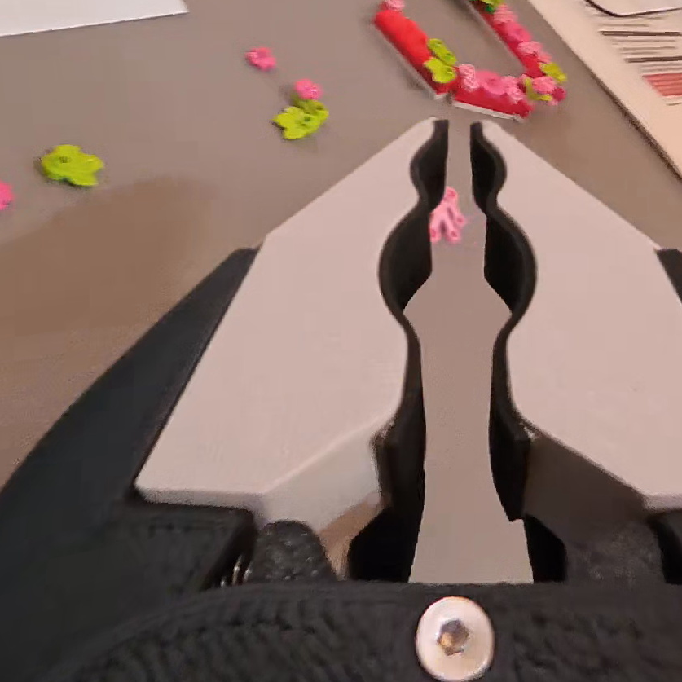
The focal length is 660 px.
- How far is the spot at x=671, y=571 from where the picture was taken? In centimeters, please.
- The camera is 6.3 centimeters from the spot at x=671, y=571.
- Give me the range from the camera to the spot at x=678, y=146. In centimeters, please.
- Roughly 33.3 centimeters from the viewpoint.
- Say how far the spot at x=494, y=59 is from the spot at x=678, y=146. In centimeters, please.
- Close to 12.2 centimeters.
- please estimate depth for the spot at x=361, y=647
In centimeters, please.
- Around 5.7 centimeters.
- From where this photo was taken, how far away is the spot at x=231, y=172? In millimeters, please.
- About 214 millimeters from the camera.
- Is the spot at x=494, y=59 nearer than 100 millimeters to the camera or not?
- no
